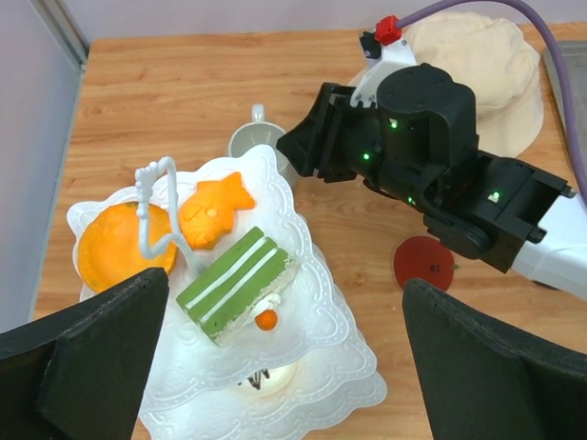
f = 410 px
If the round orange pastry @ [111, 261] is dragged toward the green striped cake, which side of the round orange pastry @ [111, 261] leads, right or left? Right
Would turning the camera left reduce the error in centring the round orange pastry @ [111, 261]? Yes
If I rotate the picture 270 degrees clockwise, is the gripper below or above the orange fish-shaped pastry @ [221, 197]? Above
